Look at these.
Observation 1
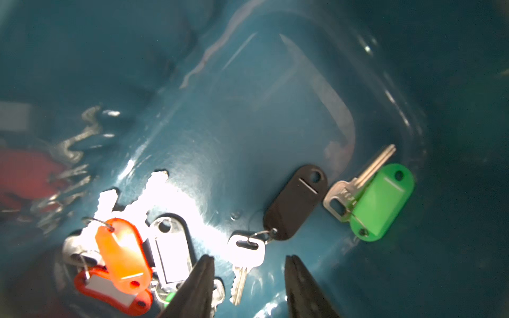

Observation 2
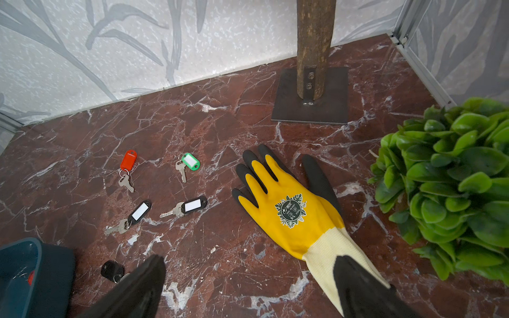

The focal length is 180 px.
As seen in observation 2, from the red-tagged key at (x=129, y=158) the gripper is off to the right.
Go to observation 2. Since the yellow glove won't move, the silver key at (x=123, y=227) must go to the right in the image to meet it.
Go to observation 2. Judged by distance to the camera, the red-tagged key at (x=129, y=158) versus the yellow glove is farther.
